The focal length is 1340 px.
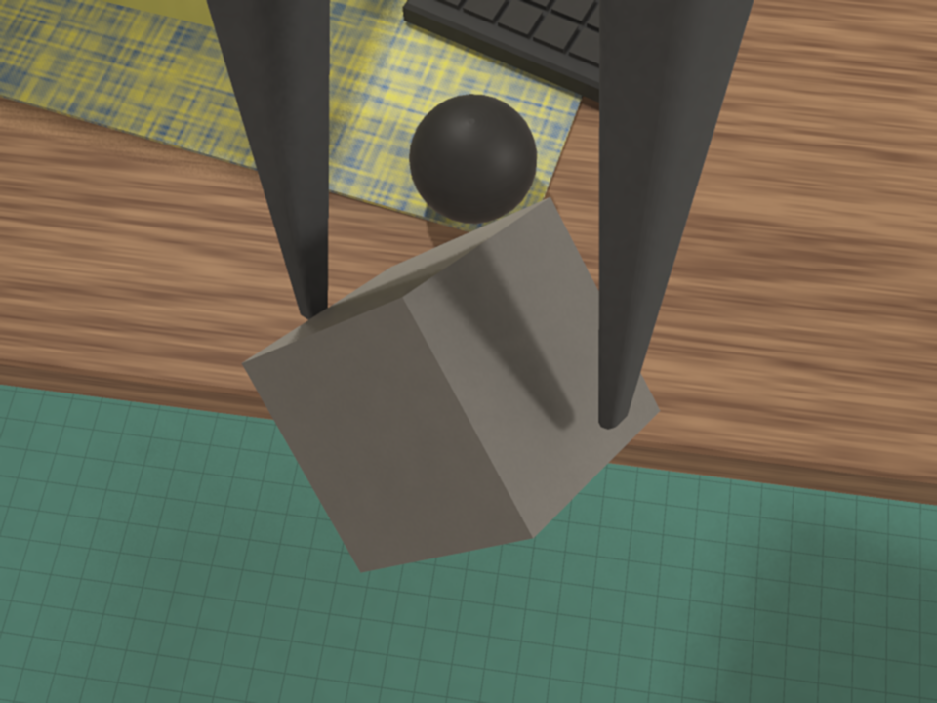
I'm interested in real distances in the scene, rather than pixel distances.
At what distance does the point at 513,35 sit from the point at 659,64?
45.2 centimetres

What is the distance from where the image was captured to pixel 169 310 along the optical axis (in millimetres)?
599

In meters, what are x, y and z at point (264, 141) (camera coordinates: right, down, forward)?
(-0.040, -0.041, 0.264)

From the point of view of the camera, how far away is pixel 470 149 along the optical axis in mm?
565

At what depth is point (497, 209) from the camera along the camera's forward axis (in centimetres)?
58.2

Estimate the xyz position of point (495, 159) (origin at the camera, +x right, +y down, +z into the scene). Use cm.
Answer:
(1.1, -8.1, 56.7)

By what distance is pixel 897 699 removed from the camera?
1.26m

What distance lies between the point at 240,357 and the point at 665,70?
410 mm

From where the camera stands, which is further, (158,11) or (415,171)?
(158,11)

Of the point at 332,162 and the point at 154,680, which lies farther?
the point at 154,680

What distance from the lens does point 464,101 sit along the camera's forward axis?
57.7cm

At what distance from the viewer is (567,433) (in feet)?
0.85

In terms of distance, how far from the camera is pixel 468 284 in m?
0.25

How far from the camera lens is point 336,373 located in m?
0.26

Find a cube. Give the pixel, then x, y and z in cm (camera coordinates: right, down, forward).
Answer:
(451, 394), at (-0.3, 0.8, 24.1)

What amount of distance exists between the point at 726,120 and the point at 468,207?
144mm

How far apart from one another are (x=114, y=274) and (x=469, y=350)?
0.40 meters

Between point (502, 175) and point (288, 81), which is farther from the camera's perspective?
point (502, 175)
